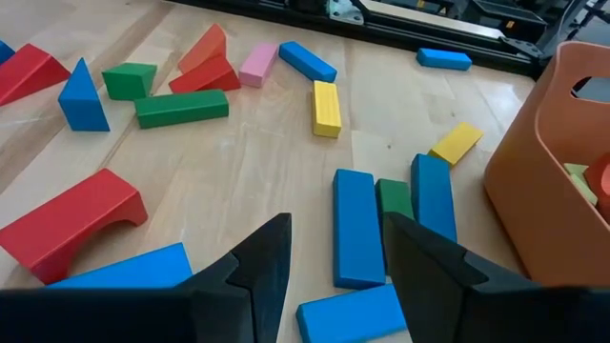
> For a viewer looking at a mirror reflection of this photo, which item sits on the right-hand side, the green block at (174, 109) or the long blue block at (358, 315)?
the green block
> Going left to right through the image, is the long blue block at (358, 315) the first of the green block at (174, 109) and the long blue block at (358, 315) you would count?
no
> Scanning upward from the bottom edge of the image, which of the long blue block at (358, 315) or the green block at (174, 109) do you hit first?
the long blue block
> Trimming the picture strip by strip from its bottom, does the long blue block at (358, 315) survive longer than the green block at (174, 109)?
no
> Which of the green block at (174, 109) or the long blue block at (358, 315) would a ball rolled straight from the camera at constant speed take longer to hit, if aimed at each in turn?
the green block
